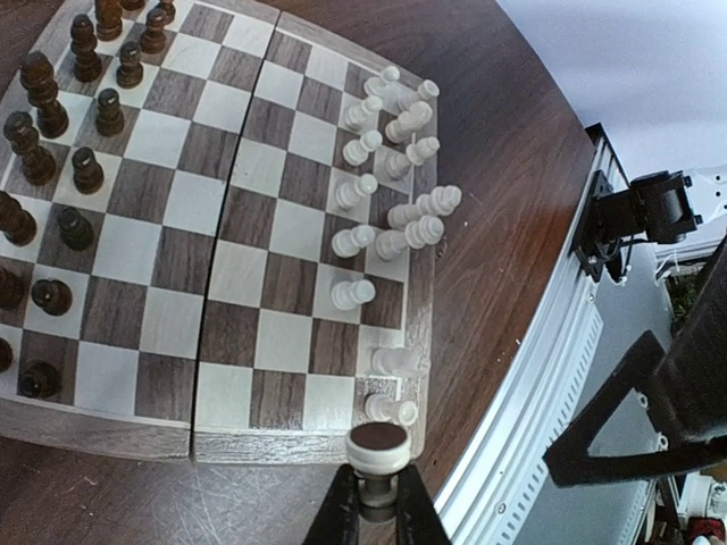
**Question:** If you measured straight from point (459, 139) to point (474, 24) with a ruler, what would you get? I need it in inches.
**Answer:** 8.3 in

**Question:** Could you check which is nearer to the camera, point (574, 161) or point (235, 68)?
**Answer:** Point (235, 68)

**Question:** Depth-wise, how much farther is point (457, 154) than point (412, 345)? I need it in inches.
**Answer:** 3.5 in

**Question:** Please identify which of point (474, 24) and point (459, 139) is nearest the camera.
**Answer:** Point (459, 139)

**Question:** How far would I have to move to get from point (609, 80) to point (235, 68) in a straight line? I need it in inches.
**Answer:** 22.9 in

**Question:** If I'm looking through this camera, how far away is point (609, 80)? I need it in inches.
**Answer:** 19.0 in

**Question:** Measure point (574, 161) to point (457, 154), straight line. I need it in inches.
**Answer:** 10.2 in

